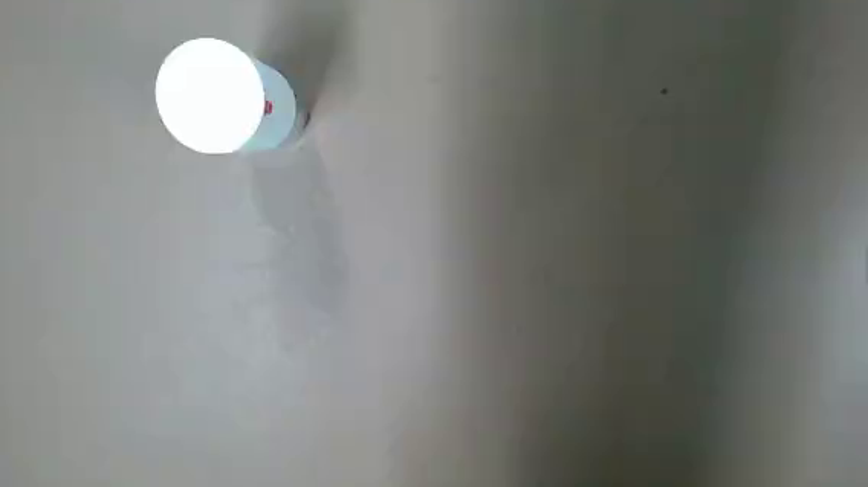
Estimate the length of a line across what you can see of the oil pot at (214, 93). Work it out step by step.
Physical size ~ 5.8 cm
Edges: (200, 152), (254, 58)
Size in pixels = sqrt((254 - 200)**2 + (152 - 58)**2) = 108 px
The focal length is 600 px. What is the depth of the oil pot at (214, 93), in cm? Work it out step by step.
Distance from the camera = focal length * physical size / size in pixels = 600 * 5.8 / 108 = 32.2 cm
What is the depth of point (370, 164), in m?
0.498
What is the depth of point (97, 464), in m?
0.581
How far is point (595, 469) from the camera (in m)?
0.578
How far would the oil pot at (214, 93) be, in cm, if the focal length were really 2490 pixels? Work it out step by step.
Distance from the camera = focal length * physical size / size in pixels = 2490 * 5.8 / 108 = 133.7 cm
